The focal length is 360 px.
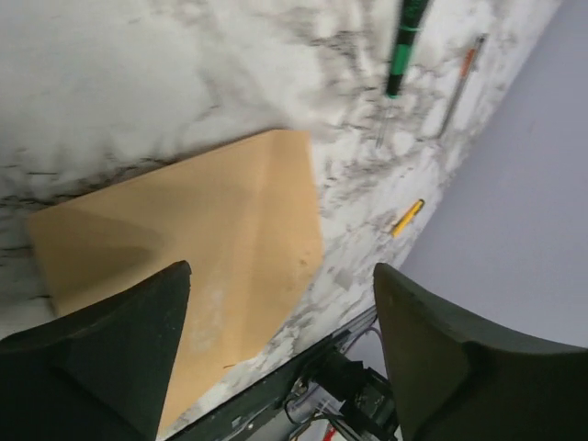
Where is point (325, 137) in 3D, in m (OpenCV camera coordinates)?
(0.018, -0.055, 0.227)

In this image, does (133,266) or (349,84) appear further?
(349,84)

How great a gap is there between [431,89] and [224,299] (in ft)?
0.895

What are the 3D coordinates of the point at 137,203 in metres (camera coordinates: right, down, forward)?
(-0.059, -0.008, 0.133)

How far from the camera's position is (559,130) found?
2.268 feet

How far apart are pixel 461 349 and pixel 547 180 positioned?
0.787 metres

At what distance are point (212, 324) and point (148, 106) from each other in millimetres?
152

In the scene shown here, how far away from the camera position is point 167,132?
0.132 m

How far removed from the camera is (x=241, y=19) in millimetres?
131

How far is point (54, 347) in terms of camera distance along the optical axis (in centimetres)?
6.5

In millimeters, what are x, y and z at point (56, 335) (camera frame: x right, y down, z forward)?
(-50, 23, 74)

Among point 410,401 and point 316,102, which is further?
point 316,102

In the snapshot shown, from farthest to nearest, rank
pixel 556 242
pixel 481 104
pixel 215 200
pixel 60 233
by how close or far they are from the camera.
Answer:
pixel 556 242
pixel 481 104
pixel 215 200
pixel 60 233

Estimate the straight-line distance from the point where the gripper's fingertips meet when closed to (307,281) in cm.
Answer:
13.4

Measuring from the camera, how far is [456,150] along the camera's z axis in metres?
0.601

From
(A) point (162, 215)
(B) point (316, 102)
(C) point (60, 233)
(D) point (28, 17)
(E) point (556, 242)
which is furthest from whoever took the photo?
(E) point (556, 242)

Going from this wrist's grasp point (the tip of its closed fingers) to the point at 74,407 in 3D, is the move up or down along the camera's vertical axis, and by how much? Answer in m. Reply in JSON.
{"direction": "down", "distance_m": 0.018}

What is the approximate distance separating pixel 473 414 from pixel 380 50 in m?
0.216

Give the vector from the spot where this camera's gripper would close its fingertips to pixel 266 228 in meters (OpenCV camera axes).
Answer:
(-0.012, -0.017, 0.073)

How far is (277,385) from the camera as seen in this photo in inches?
18.24

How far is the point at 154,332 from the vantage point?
110 mm

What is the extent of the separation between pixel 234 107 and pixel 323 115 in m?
0.074

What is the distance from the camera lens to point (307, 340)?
0.474m

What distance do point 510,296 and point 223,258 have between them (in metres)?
0.715

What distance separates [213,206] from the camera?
0.168 m

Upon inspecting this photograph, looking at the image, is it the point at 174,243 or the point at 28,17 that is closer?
the point at 28,17

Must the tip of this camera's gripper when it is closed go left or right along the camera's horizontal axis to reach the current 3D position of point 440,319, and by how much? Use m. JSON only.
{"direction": "right", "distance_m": 0.041}
